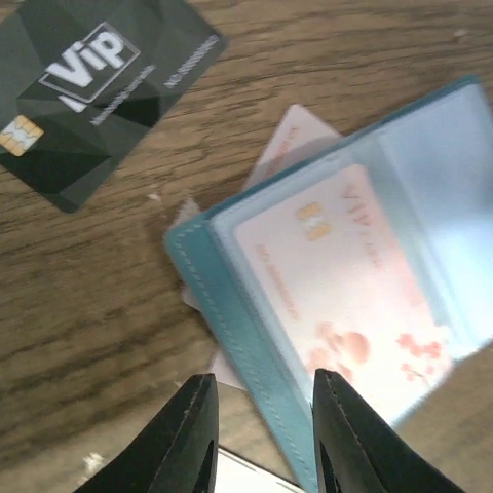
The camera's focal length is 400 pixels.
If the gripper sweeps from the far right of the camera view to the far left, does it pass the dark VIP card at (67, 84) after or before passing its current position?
after

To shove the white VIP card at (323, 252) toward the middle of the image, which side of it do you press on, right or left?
right

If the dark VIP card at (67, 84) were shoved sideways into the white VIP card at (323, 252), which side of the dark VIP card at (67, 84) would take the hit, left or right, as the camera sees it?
right

